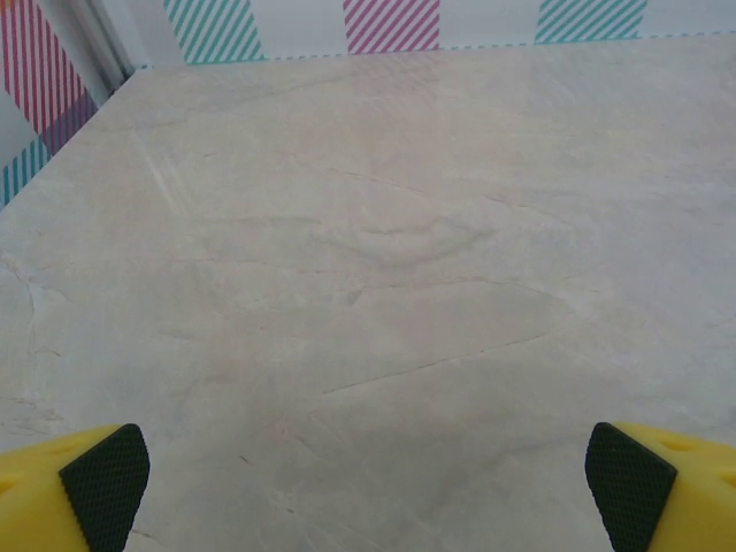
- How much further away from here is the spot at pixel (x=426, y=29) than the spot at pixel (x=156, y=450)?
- 22.9 centimetres
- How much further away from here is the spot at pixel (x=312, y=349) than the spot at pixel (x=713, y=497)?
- 14.6 centimetres
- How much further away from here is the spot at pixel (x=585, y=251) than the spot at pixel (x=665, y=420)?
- 6.0 centimetres
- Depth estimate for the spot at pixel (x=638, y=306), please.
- 20.3 centimetres
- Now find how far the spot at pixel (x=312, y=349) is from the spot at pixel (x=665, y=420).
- 14.4 centimetres
